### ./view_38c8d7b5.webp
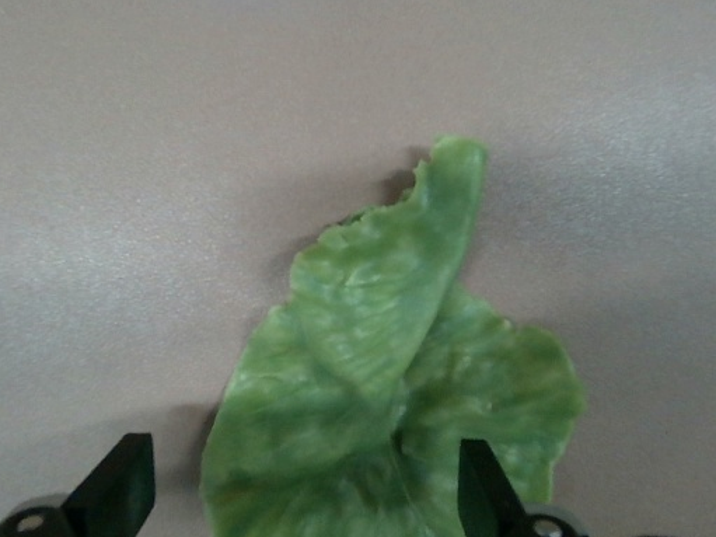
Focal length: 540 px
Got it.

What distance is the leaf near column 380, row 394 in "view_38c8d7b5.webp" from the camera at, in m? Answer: 0.162m
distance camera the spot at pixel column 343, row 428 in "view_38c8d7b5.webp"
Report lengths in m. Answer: 0.165m
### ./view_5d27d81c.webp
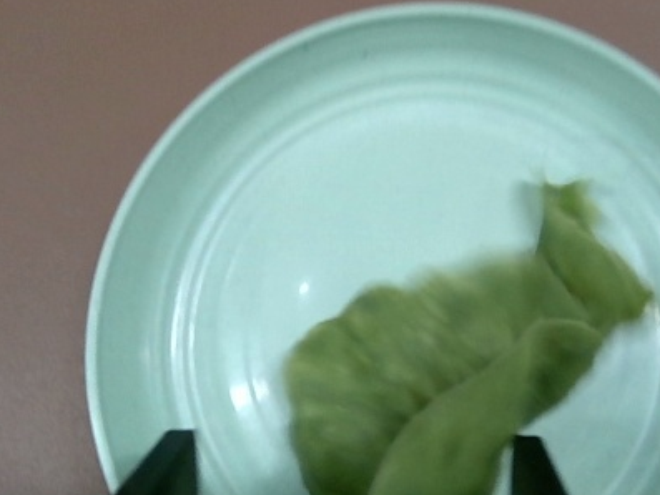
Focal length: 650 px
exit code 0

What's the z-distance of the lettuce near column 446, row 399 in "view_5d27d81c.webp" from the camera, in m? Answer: 0.159m
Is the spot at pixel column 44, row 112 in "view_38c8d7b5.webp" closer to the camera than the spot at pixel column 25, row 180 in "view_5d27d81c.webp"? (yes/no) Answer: Yes
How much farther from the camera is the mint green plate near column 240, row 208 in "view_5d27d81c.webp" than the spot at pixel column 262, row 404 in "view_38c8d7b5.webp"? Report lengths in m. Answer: 0.047m
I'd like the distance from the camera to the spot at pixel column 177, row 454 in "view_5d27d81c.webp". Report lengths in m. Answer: 0.150m
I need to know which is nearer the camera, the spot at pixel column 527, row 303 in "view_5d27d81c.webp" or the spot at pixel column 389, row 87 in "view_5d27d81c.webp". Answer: The spot at pixel column 527, row 303 in "view_5d27d81c.webp"
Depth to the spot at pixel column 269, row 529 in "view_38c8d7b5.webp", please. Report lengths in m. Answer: 0.161m
